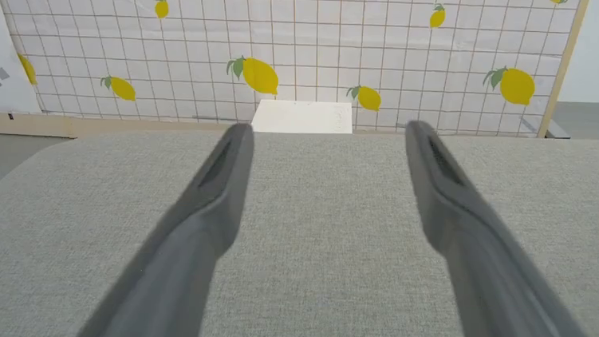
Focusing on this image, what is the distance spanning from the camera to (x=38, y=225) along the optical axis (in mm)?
319

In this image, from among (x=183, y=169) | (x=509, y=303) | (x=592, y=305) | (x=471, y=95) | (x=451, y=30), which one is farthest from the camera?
(x=471, y=95)

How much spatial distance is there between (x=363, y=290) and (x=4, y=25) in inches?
40.68

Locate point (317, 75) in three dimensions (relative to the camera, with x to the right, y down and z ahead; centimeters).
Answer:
(4.2, -21.7, 88.3)

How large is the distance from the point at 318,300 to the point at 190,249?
183 millimetres

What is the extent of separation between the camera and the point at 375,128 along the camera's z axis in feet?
3.13

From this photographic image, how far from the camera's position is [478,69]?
838mm

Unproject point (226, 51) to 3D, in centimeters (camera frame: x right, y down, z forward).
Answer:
(-16.7, -26.7, 86.5)

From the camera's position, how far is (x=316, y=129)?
822 millimetres

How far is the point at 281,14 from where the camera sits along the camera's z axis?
2.634 ft

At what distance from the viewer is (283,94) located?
92.3 centimetres

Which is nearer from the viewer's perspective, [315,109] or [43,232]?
[43,232]

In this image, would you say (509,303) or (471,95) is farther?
(471,95)

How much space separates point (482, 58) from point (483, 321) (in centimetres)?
88.4

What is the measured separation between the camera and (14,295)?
10.39 inches

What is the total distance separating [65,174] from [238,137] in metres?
0.34

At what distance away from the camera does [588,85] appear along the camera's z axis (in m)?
1.03
